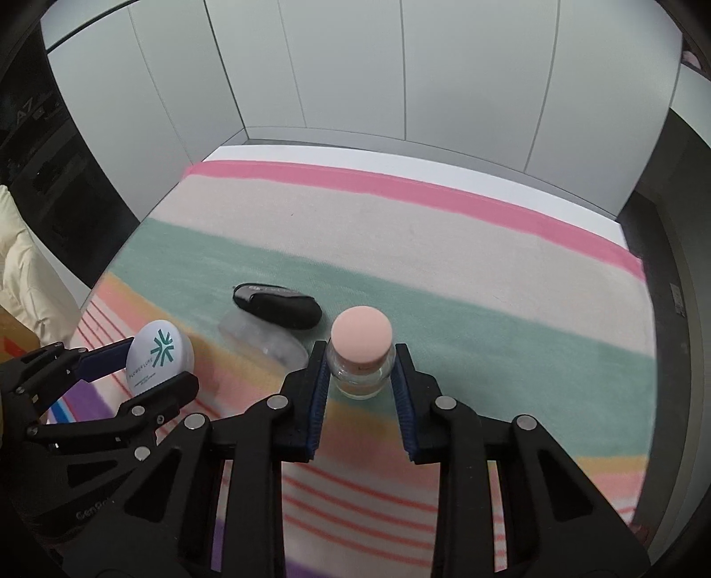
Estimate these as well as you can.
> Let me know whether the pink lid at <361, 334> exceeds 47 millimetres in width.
No
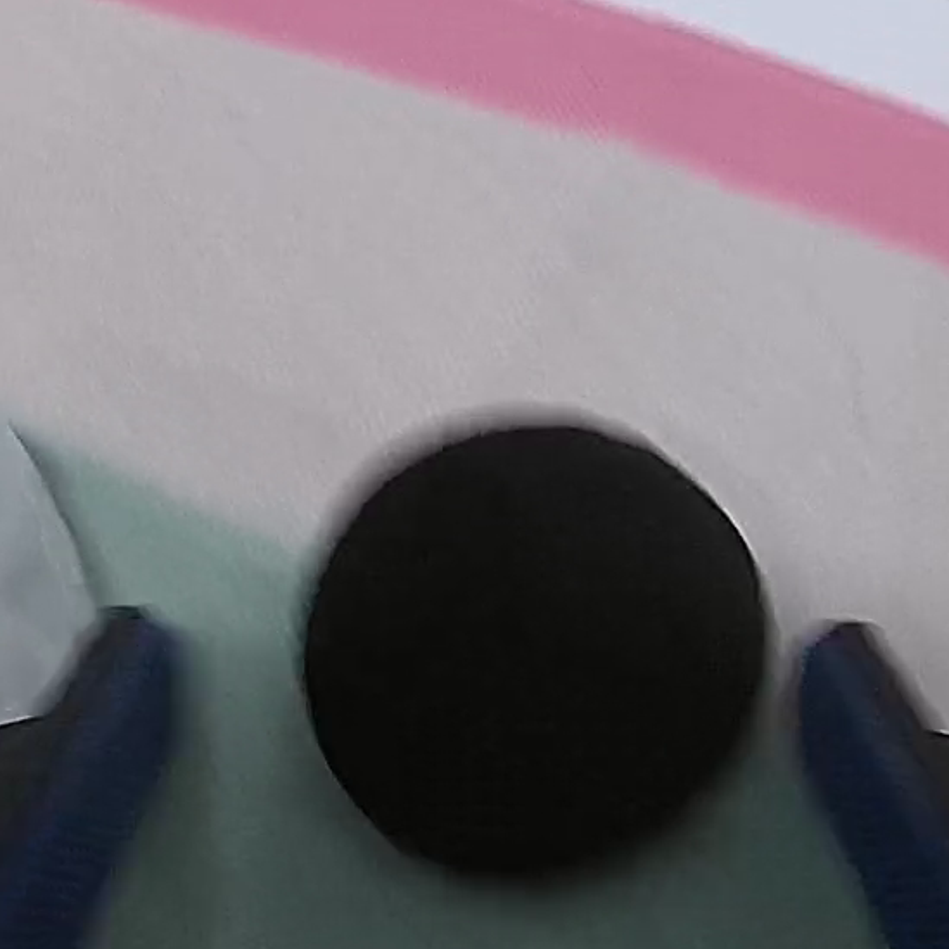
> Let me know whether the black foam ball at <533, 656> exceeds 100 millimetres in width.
No
